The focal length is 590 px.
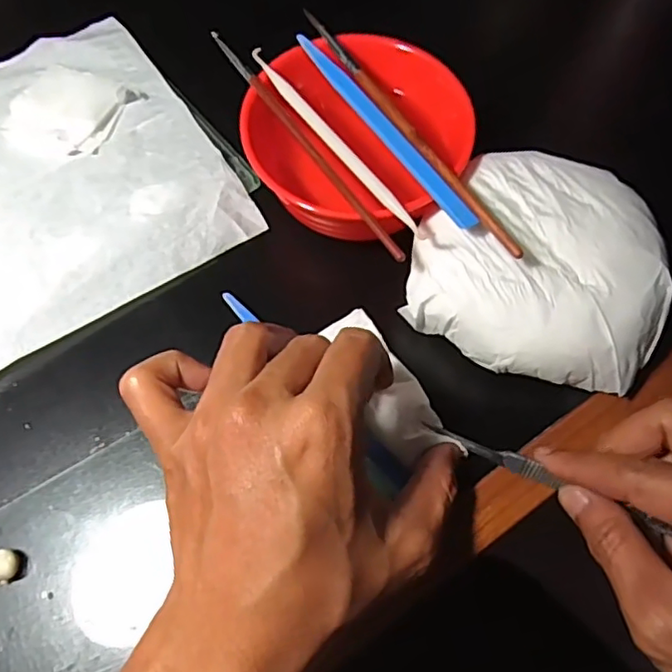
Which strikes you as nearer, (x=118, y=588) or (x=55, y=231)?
(x=118, y=588)

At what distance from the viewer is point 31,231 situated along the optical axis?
31.4 centimetres

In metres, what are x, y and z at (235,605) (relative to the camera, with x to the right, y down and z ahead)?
(-0.033, 0.088, 0.188)

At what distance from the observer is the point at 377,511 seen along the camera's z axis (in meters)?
0.210

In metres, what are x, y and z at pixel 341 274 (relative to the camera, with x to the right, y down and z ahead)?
(0.004, -0.036, 0.350)

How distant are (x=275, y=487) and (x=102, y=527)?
114 millimetres

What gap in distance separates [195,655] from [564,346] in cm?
19.2

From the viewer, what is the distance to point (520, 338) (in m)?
0.262

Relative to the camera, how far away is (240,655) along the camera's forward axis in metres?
0.182

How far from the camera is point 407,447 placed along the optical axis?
0.266 m

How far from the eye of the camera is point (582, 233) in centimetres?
27.3

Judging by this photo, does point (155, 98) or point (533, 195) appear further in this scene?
point (155, 98)

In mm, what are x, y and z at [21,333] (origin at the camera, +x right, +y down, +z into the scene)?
(-154, -1, 294)

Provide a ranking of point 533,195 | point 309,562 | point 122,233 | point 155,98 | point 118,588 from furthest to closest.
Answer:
point 155,98 > point 122,233 > point 533,195 > point 118,588 > point 309,562

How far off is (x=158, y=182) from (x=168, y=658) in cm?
23.7

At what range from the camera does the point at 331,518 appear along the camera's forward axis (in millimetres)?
193

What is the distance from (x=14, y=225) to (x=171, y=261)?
83 millimetres

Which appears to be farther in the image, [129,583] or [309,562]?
[129,583]

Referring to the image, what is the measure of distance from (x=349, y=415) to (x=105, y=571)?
139 mm

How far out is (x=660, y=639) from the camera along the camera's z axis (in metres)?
0.203

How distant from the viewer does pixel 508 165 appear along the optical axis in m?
0.293

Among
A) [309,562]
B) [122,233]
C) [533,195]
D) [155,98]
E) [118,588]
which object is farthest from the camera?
[155,98]
